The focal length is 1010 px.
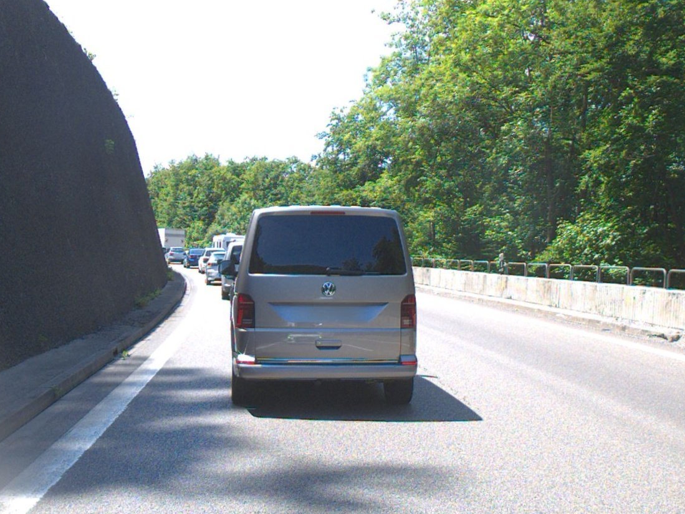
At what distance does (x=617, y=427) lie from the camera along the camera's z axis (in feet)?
30.9

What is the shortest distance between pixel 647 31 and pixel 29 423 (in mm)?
21832

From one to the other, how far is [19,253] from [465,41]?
3032 centimetres

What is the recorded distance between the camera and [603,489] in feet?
22.7

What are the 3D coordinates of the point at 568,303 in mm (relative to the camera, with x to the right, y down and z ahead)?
(5903, 1158, 26655)

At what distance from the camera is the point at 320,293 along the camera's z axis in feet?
30.7

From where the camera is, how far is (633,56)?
31207 millimetres

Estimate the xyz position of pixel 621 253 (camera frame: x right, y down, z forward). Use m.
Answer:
(9.98, -0.13, 36.42)

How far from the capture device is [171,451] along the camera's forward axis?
309 inches

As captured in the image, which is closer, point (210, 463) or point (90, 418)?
point (210, 463)

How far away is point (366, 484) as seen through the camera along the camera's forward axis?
685 cm

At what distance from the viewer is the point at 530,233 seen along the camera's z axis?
42.5 m

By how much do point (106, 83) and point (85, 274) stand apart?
1627 centimetres

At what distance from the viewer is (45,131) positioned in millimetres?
17716

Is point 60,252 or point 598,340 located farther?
point 598,340

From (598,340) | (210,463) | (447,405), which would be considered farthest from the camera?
(598,340)

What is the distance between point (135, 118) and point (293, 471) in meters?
38.5

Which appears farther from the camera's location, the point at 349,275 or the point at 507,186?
the point at 507,186

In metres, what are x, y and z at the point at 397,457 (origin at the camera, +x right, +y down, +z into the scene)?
(0.42, 1.45, 7.66)

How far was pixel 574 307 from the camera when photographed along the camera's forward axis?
1030 inches

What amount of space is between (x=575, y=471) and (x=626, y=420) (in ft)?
8.48

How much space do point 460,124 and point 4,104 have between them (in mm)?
39448

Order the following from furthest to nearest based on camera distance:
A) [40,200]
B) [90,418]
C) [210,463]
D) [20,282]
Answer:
[40,200], [20,282], [90,418], [210,463]
